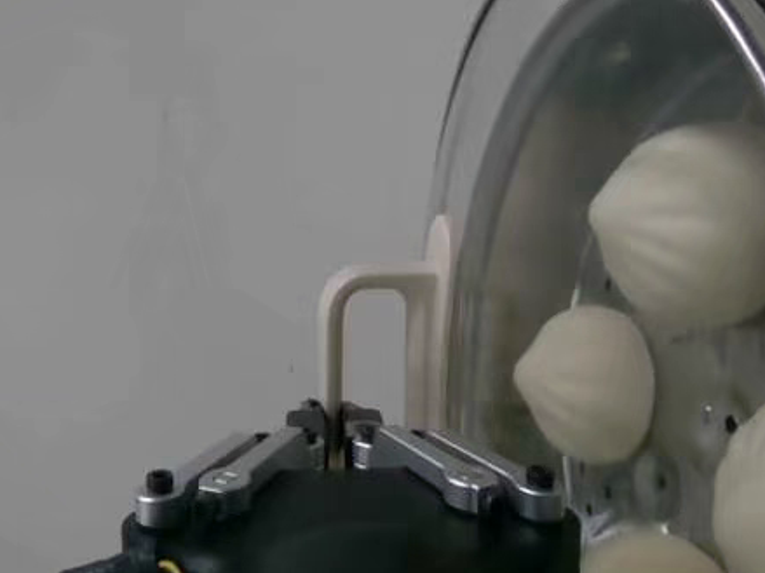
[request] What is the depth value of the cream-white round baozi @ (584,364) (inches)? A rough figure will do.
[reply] 10
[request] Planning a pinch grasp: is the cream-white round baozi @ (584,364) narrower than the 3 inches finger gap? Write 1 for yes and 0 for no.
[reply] 1
